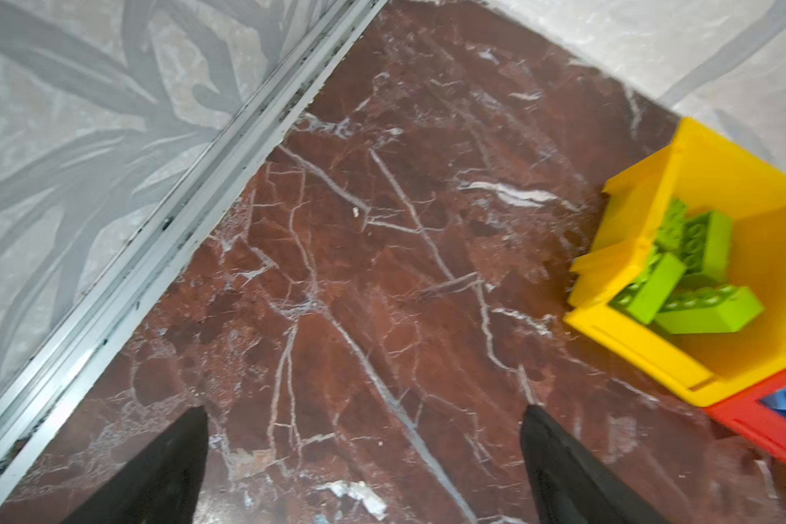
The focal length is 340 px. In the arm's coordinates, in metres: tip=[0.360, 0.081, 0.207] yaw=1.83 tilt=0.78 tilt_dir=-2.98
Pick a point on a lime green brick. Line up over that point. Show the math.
Lime green brick: at (704, 247)
Spot straight below the gripper: (336, 379)
Error right in the image ~ 0.326 m
Error up in the image ~ 0.101 m
Image right, in the arm's axes = (cos(yaw), sin(yaw)) = (cos(1.83), sin(1.83)) = (-0.256, 0.967)
Image up, in the arm's axes = (-sin(yaw), cos(yaw)) = (-0.967, -0.256)
Move = error right * image right + error up * image up = 0.326 * (-0.256, 0.967) + 0.101 * (-0.967, -0.256) = (-0.181, 0.289) m
New position = tip + move = (0.360, 0.081) + (-0.181, 0.289) = (0.179, 0.370) m
Length of the move = sqrt((-0.181)**2 + 0.289**2) = 0.341 m
Lined up already (within 0.02 m)? 0.341 >= 0.02, so no
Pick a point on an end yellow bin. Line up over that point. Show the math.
End yellow bin: at (701, 170)
Spot straight below the gripper: (336, 379)
Error right in the image ~ 0.315 m
Error up in the image ~ 0.161 m
Image right, in the arm's axes = (cos(yaw), sin(yaw)) = (cos(1.83), sin(1.83)) = (-0.256, 0.967)
Image up, in the arm's axes = (-sin(yaw), cos(yaw)) = (-0.967, -0.256)
Move = error right * image right + error up * image up = 0.315 * (-0.256, 0.967) + 0.161 * (-0.967, -0.256) = (-0.236, 0.263) m
New position = tip + move = (0.360, 0.081) + (-0.236, 0.263) = (0.124, 0.344) m
Length of the move = sqrt((-0.236)**2 + 0.263**2) = 0.353 m
Lined up already (within 0.02 m)? 0.353 >= 0.02, so no
